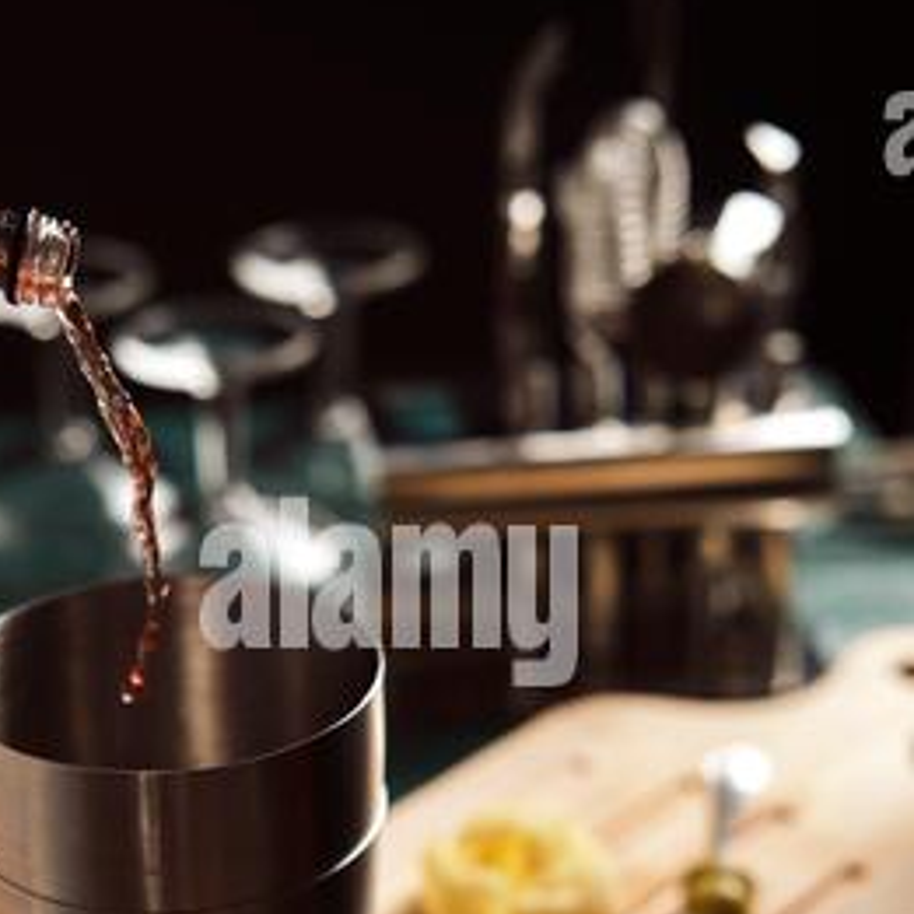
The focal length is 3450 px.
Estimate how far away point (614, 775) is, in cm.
107.8
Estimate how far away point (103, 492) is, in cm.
121.6
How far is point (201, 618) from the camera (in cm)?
84.2
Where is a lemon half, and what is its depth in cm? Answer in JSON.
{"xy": [516, 898], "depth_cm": 95.1}
